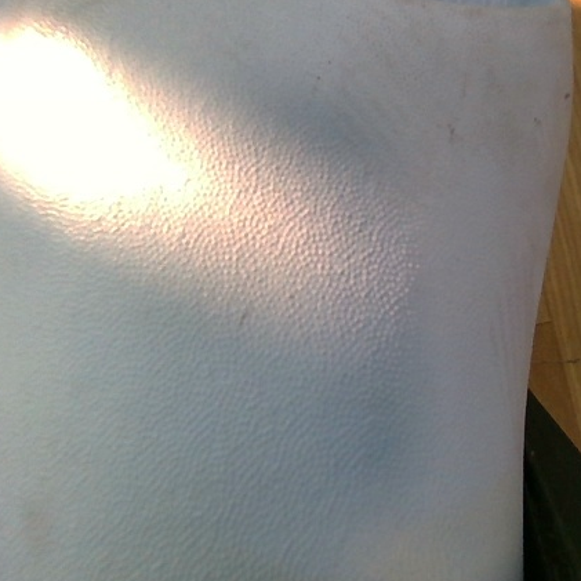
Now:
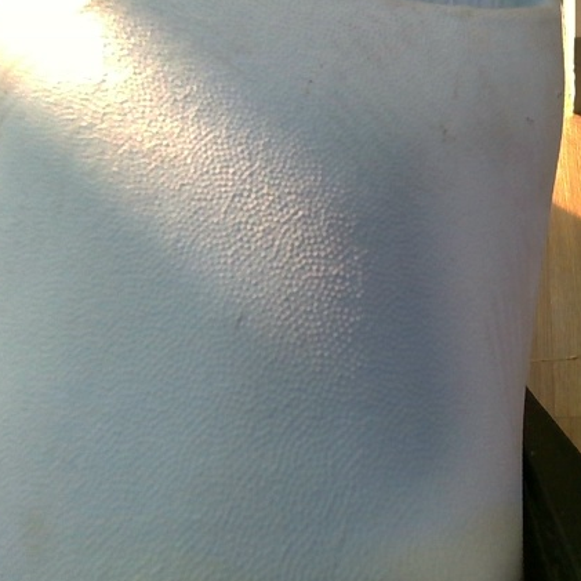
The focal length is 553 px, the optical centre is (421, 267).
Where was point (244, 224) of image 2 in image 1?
moved
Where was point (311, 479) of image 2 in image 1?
moved
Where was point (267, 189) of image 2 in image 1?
moved
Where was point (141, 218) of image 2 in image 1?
moved
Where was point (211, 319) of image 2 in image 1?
moved
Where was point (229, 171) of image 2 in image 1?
moved
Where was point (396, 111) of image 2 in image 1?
moved
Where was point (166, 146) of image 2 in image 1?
moved
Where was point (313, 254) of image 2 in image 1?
moved
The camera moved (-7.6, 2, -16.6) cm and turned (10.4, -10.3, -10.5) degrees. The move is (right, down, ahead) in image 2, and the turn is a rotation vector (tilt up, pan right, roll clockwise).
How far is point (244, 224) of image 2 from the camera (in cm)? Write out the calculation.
Match in image 1: it moved, so can't triangulate
Depth by eye ≈ 6.3 cm
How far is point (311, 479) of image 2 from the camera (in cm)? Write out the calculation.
Match in image 1: it moved, so can't triangulate
Depth by eye ≈ 6.0 cm
